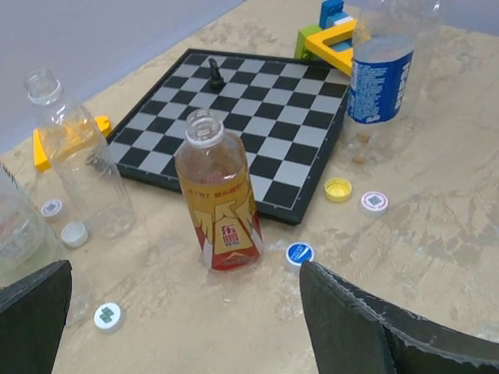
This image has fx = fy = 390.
1. gripper close to the amber-brown bottle: should it move right or left to line up?
right
2. Estimate from the photo: is the blue label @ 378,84 within 90 centimetres of the gripper's fingertips in a straight line? (Y/N)
Y
3. Hey, can you tell whether the white cap @ 109,316 is left or right of the gripper in this picture?
left
4. On screen, is the blue label positioned down or up compared with the yellow cap @ 338,188?
up
